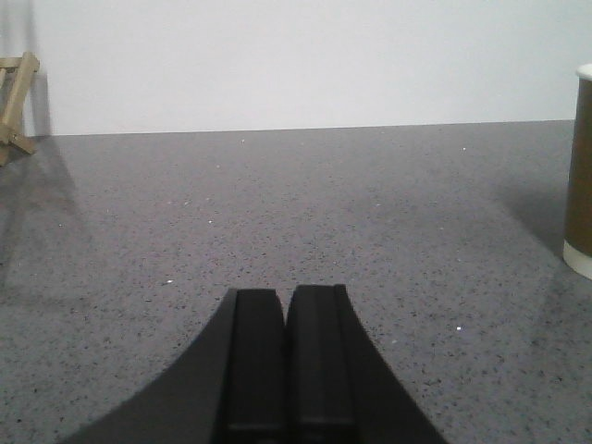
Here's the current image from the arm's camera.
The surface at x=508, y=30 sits 61.7 cm from the camera.
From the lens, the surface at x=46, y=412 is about 22.6 cm away.
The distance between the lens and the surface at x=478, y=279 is 31.4 cm.
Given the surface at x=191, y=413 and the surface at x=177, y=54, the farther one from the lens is the surface at x=177, y=54.
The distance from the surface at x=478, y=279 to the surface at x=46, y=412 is 26.9 cm.
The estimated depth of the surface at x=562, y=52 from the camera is 62.4 cm.
